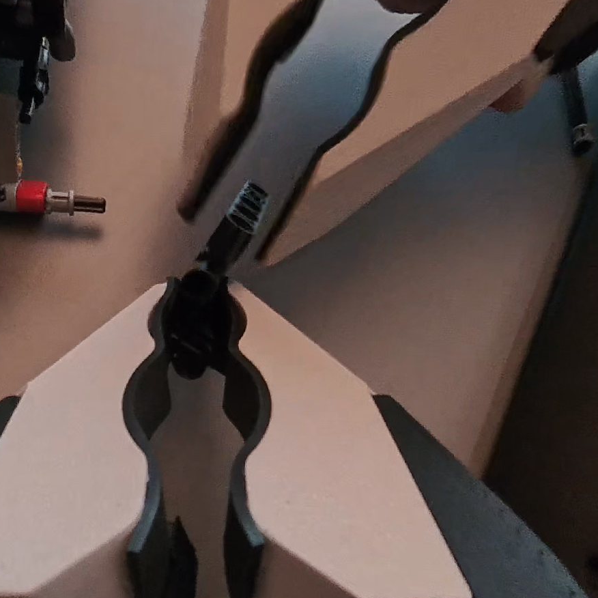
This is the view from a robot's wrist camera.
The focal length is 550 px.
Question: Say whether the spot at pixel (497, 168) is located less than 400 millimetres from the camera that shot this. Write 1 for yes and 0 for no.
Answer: 1

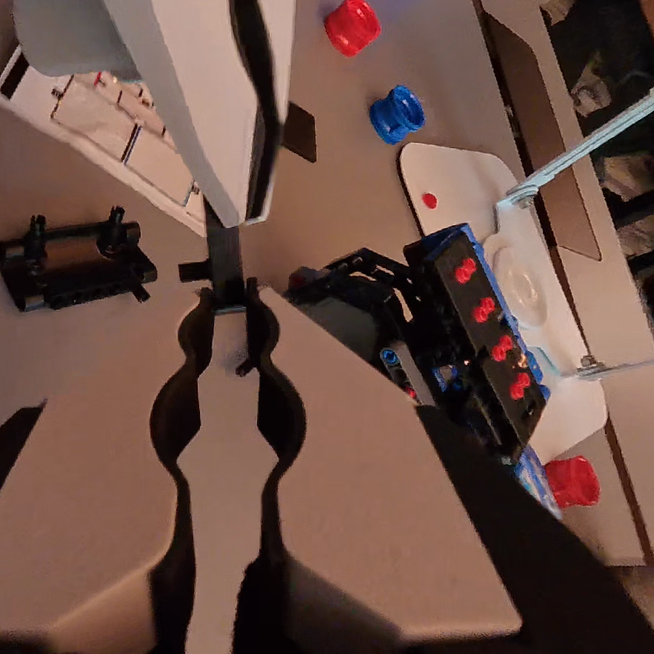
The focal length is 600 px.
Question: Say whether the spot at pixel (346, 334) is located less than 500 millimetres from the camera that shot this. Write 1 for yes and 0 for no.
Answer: 1

